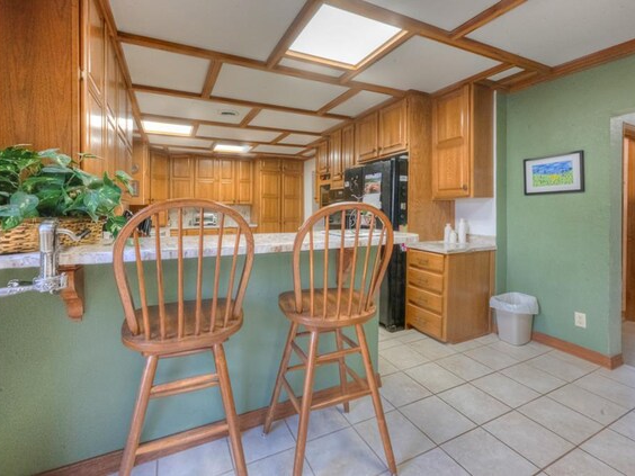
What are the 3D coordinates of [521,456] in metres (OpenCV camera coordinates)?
(0.95, 1.01, 1.50)

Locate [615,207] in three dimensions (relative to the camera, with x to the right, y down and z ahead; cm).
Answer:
(218, -22, 234)

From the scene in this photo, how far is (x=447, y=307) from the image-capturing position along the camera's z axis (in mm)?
2775

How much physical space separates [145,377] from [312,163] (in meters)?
5.34

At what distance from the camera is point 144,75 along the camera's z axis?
267cm

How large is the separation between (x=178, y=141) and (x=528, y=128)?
4.40m

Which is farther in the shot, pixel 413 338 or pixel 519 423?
pixel 413 338

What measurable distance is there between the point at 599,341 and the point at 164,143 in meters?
5.54

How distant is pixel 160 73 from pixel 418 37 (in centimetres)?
193

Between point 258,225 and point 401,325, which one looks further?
point 258,225

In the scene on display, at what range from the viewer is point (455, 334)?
2834mm

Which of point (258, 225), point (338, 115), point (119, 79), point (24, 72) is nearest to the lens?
point (24, 72)

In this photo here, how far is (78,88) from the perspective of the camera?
1400mm

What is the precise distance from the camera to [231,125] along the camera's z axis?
4.09m

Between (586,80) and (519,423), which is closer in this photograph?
(519,423)

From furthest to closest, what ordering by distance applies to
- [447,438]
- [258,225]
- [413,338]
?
[258,225], [413,338], [447,438]

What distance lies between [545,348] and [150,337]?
297cm

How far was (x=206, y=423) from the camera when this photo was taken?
1659 mm

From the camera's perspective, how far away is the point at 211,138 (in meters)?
4.78

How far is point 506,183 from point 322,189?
2527 mm

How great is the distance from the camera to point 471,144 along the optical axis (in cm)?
284

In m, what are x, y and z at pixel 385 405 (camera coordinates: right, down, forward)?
(0.40, 0.98, 1.92)

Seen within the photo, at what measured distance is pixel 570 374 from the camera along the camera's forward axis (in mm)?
2258
